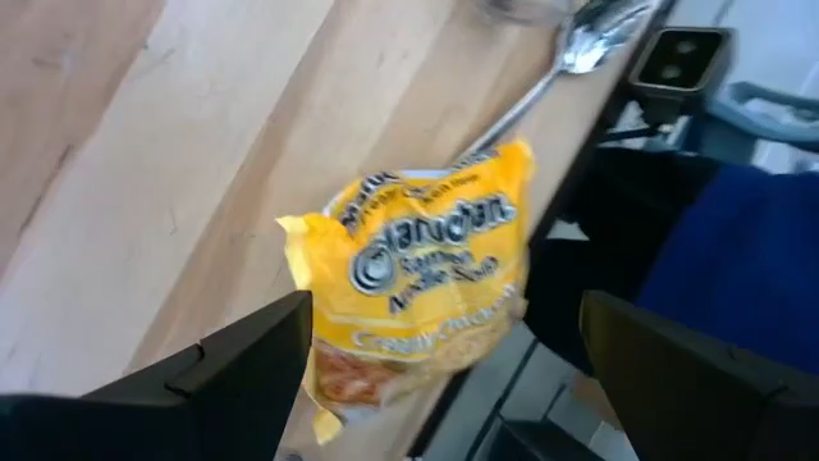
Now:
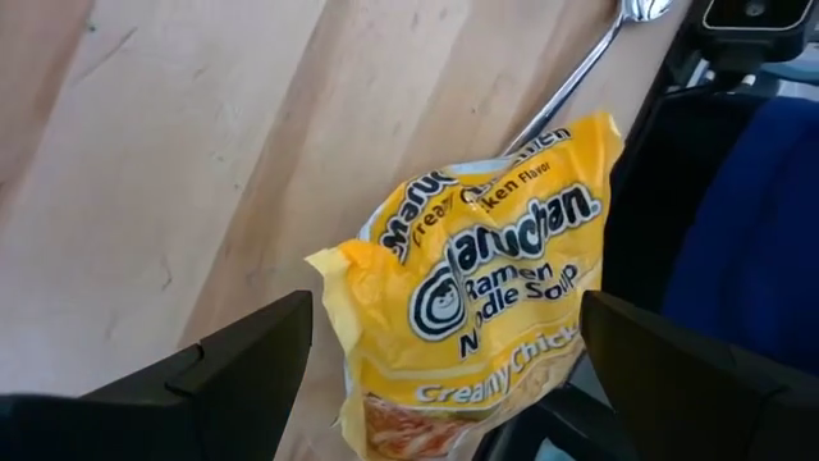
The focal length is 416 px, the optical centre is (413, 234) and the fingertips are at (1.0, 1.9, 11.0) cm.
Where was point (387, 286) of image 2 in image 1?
[335, 248]
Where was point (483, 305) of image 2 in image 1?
[415, 279]
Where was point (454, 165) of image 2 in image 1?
[406, 171]
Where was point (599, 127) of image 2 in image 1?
[520, 151]
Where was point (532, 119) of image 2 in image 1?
[474, 143]
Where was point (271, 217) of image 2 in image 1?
[256, 193]
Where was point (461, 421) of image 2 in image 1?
[389, 370]
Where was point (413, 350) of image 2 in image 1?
[351, 299]
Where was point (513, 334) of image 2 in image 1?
[441, 308]
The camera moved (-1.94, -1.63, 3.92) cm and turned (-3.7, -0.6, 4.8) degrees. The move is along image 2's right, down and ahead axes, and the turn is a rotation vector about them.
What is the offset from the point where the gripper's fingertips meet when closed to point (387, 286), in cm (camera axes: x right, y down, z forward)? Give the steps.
In image 1: (335, 248)
Lens distortion: small
Corrected for the turn = (335, 248) rotated by (3.7, 0.6, -4.8) degrees = (340, 227)
Parallax in y = 227 − 286 = -59 px
Pixels from centre = 227 − 234 = -7 px
Depth = (focal length × move down − pixels from centre × move ahead) ÷ parallax = (416 × (-1.63) − (-7) × 3.92) ÷ (-59) = (-678.08 − (-27.44)) ÷ (-59) = -650.64 ÷ (-59) = 11.0 cm
Right of the camera = (x − centre x) × depth ÷ focal length = (387 − 413) × 11.0 ÷ 416 = -0.7 cm
Down from the camera = (y − centre y) × depth ÷ focal length = (286 − 234) × 11.0 ÷ 416 = 1.4 cm
Offset = (right, down, depth) − fingertips = (-0.7, 1.4, 11.0) − (1.0, 1.9, 11.0) = (-1.7, -0.5, 0.0) cm
Is that point where the fingertips would close? yes
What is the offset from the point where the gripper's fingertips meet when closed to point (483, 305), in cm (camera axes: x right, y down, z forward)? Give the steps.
In image 1: (415, 279)
Lens distortion: small
Corrected for the turn = (415, 279) rotated by (3.7, 0.6, -4.8) degrees = (422, 252)
Parallax in x = 422 − 483 = -61 px
Pixels from centre = 422 − 413 = 9 px
Depth = (focal length × move right − pixels from centre × move ahead) ÷ parallax = (416 × (-1.94) − 9 × 3.92) ÷ (-61) = (-807.04 − 35.28) ÷ (-61) = -842.32 ÷ (-61) = 13.8 cm
Right of the camera = (x − centre x) × depth ÷ focal length = (483 − 413) × 13.8 ÷ 416 = 2.3 cm
Down from the camera = (y − centre y) × depth ÷ focal length = (305 − 234) × 13.8 ÷ 416 = 2.4 cm
Offset = (right, down, depth) − fingertips = (2.3, 2.4, 13.8) − (1.0, 1.9, 11.0) = (1.3, 0.5, 2.8) cm
Is that point where the fingertips would close? no
